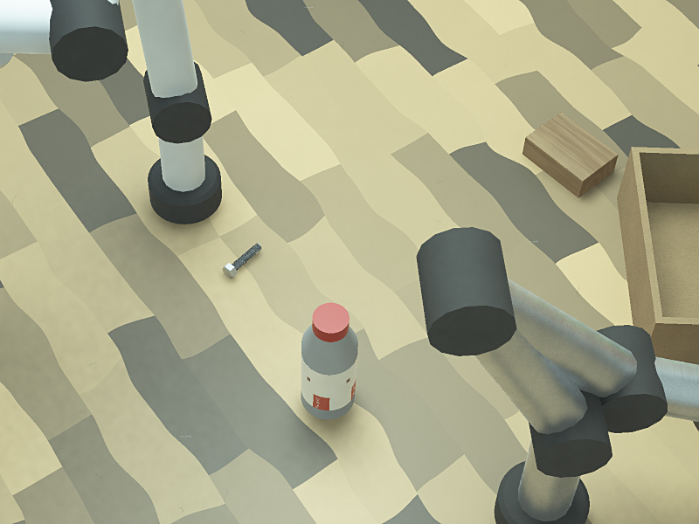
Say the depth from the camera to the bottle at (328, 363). 1.18 m.
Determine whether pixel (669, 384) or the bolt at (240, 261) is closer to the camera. Pixel (669, 384).
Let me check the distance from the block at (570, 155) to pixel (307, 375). 0.38 m.
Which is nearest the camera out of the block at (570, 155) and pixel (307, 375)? Pixel (307, 375).
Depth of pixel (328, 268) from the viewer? 1.34 m.
